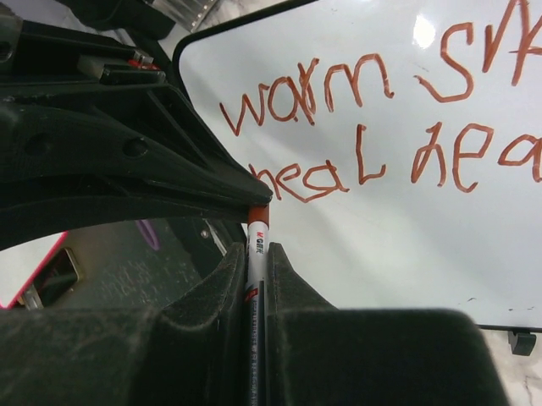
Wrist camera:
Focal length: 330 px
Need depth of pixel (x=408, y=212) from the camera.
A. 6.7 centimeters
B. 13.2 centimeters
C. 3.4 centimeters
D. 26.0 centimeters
D
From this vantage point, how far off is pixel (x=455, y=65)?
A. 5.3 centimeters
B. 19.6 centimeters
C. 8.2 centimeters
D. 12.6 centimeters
B
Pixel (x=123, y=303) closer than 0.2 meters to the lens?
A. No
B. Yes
A
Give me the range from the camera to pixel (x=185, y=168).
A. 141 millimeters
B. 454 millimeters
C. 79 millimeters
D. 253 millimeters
A
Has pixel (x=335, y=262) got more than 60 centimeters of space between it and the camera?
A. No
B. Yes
A
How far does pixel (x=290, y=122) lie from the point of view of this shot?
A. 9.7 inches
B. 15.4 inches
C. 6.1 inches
A
